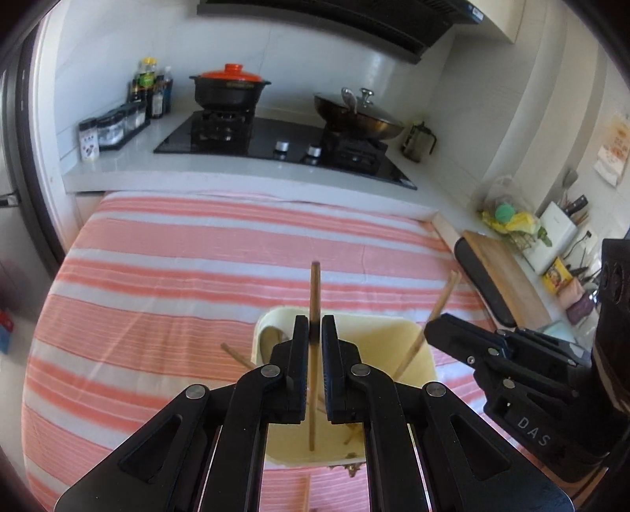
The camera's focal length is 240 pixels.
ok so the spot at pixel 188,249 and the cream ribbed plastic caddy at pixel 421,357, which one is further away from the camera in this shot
spot at pixel 188,249
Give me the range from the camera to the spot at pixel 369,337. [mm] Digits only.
227
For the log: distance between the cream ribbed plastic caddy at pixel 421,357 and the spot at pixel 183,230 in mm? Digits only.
407
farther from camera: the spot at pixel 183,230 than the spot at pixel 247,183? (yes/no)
no
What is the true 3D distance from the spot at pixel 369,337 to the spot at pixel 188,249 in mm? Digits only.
306
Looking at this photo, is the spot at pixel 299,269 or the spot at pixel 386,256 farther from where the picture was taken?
spot at pixel 386,256
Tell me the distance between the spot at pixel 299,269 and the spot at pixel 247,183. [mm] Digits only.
225
